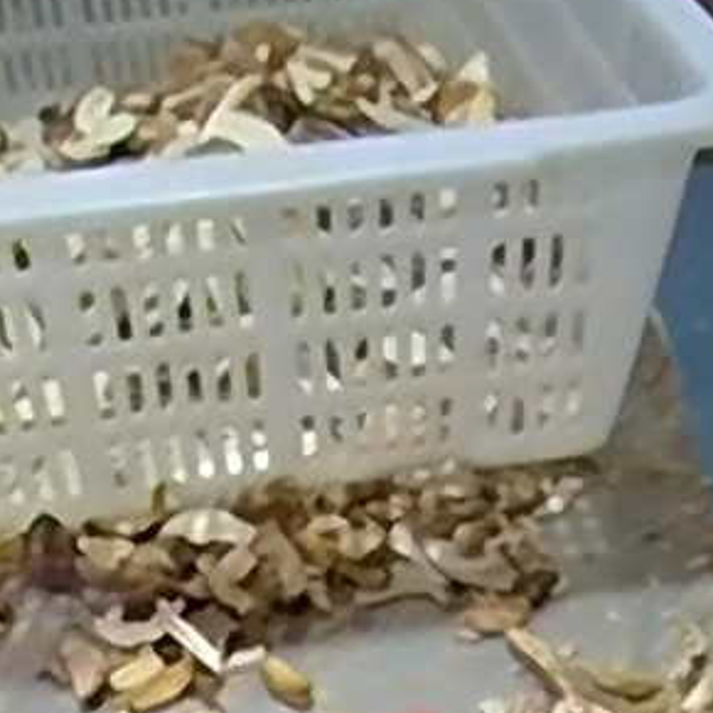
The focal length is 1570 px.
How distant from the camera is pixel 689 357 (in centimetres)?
212.3

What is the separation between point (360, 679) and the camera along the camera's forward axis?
0.613 m

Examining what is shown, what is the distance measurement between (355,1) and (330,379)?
20.24 inches

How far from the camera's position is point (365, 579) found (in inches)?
26.09

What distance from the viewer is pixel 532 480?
0.714 meters

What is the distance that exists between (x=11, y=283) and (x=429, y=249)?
166mm

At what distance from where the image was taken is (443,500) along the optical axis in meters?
0.691

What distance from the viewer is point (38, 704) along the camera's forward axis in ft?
2.019

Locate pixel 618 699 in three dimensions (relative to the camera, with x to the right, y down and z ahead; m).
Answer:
(0.099, 0.130, 0.590)

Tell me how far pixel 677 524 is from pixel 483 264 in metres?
0.154

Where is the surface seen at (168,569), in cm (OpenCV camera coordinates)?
(-7.9, 8.9, 65.7)

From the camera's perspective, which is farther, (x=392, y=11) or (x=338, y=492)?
(x=392, y=11)

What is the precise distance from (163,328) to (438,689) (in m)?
0.183

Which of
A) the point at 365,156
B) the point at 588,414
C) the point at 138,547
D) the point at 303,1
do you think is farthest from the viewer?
the point at 303,1

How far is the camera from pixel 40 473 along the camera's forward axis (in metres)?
0.684

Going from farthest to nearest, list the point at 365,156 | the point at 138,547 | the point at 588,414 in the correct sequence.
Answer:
the point at 588,414 > the point at 138,547 > the point at 365,156

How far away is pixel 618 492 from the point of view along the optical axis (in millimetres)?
717

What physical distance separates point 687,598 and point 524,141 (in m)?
0.204

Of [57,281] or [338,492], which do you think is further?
[338,492]

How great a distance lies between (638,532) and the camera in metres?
0.694

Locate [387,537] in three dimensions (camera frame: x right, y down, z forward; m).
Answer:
(0.013, 0.078, 0.677)

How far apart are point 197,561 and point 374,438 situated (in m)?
0.101

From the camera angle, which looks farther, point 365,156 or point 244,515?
point 244,515
